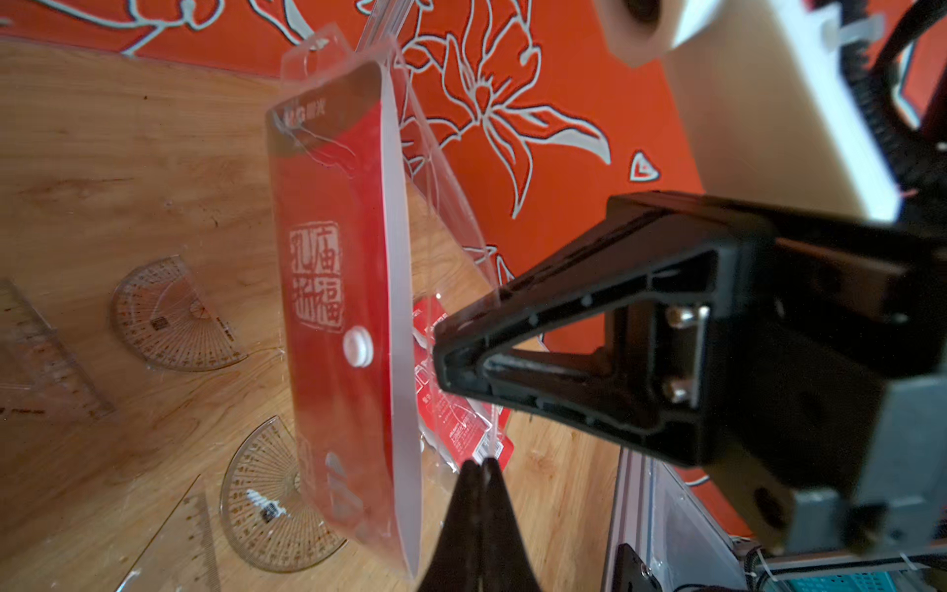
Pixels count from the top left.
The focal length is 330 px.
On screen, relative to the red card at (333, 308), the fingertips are lower.
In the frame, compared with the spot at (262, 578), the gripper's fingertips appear higher.
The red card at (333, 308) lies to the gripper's left.
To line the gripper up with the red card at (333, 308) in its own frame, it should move 5.1 centimeters left and 3.0 centimeters up.
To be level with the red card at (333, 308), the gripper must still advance 3.8 centimeters.
